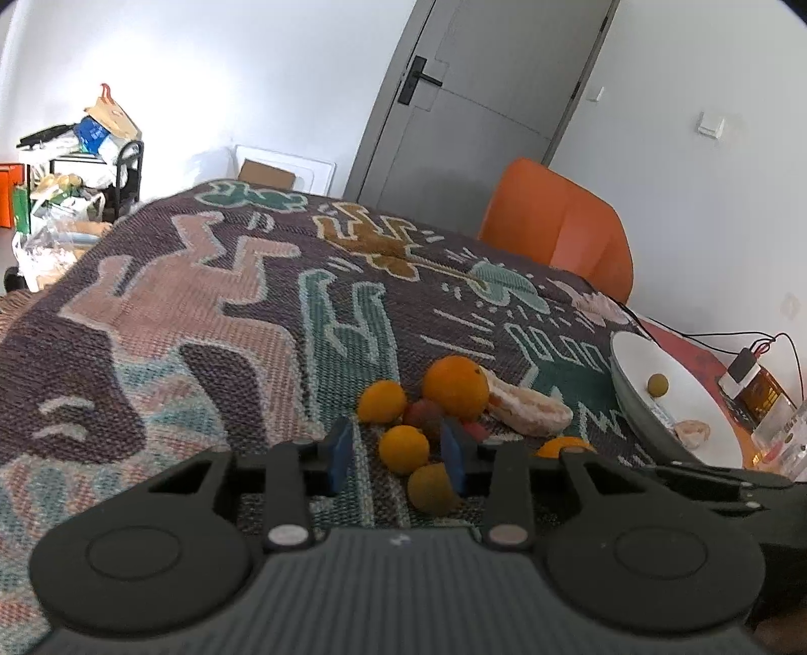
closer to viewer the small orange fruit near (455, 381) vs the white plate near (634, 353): the small orange fruit
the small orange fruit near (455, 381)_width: 40mm
